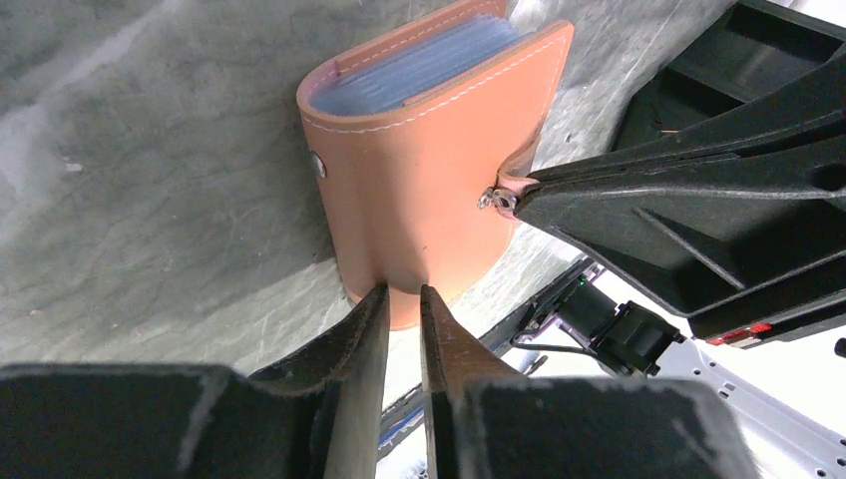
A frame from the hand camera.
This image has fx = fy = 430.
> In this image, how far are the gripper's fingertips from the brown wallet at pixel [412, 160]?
about 0.061 m
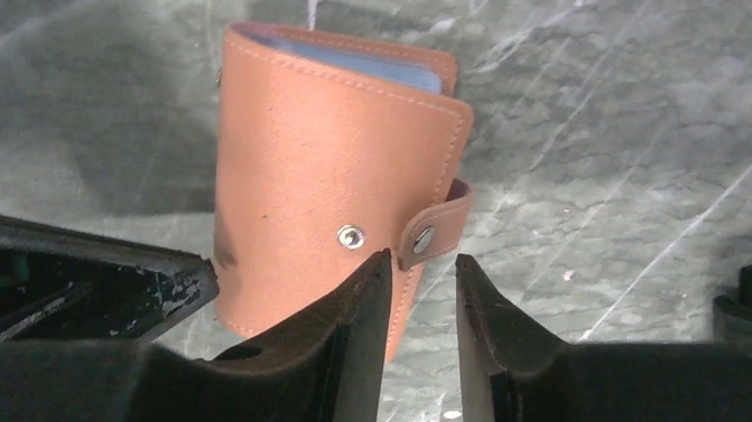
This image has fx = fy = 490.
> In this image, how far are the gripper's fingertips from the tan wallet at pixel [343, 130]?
about 0.046 m
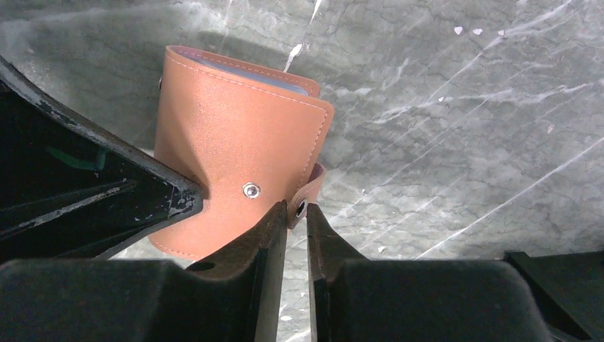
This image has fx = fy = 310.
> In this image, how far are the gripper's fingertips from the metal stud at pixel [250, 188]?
about 0.024 m
